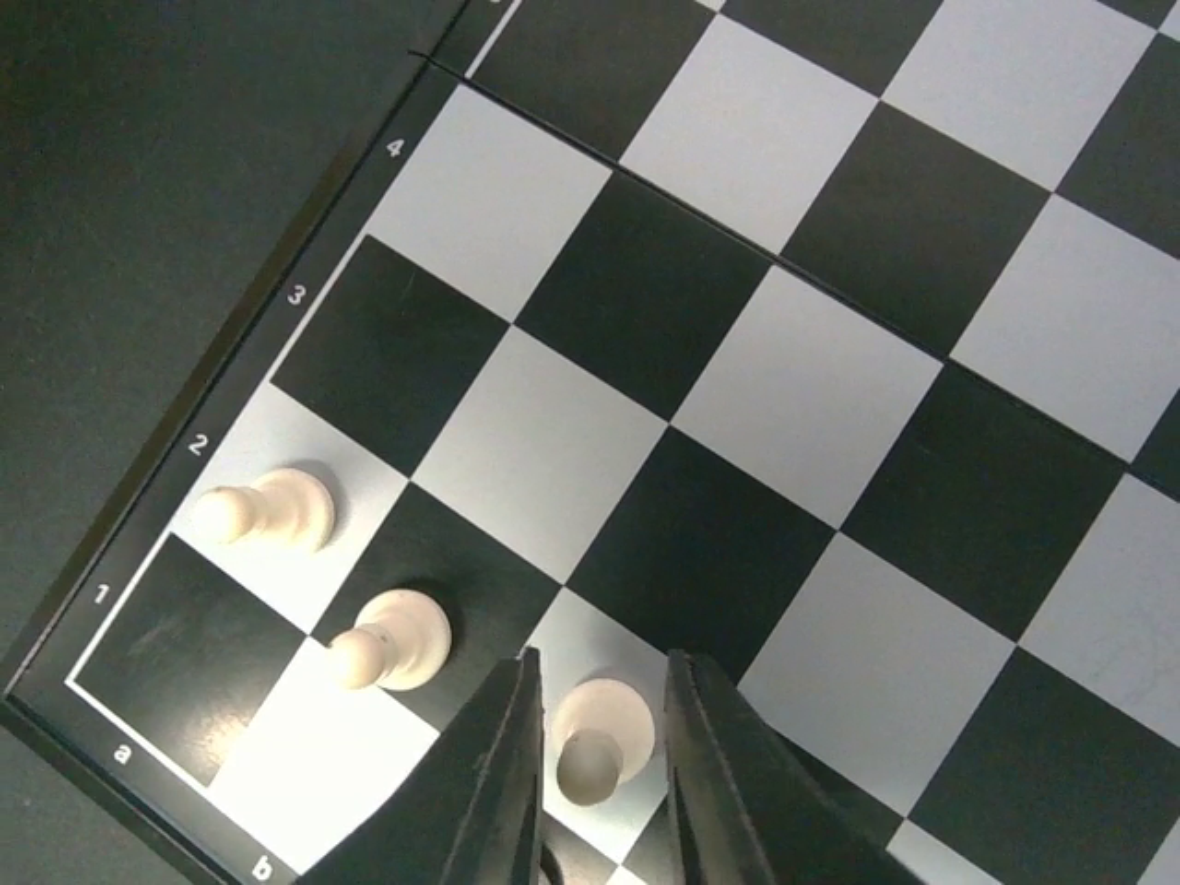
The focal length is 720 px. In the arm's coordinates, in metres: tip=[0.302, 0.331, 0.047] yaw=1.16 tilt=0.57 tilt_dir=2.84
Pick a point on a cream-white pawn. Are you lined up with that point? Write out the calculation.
Cream-white pawn: pixel (395, 649)
Where the gripper would land: (611, 668)
Gap right in the image ≈ -0.032 m
Gap up in the image ≈ 0.005 m
Image right, in the arm's axes = (cos(yaw), sin(yaw)) = (cos(1.16), sin(1.16)) = (0.399, 0.917)
Image up, in the arm's axes = (-sin(yaw), cos(yaw)) = (-0.917, 0.399)
Move = gap right × image right + gap up × image up = -0.032 × (0.399, 0.917) + 0.005 × (-0.917, 0.399) = (-0.017, -0.027) m
Goal = tip + move = (0.302, 0.331) + (-0.017, -0.027) = (0.285, 0.304) m
Length of the move = √((-0.017)² + (-0.027)²) = 0.032 m
Lined up (within 0.02 m)? 0.032 ≥ 0.02, so no
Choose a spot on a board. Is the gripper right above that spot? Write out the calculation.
Board: pixel (740, 330)
Where the gripper would land: (611, 668)
Gap right in the image ≈ 0.021 m
Gap up in the image ≈ 0.054 m
Image right, in the arm's axes = (cos(yaw), sin(yaw)) = (cos(1.16), sin(1.16)) = (0.399, 0.917)
Image up, in the arm's axes = (-sin(yaw), cos(yaw)) = (-0.917, 0.399)
Move = gap right × image right + gap up × image up = 0.021 × (0.399, 0.917) + 0.054 × (-0.917, 0.399) = (-0.041, 0.041) m
Goal = tip + move = (0.302, 0.331) + (-0.041, 0.041) = (0.261, 0.372) m
Length of the move = √((-0.041)² + 0.041²) = 0.058 m
Lined up (within 0.02 m)? 0.058 ≥ 0.02, so no
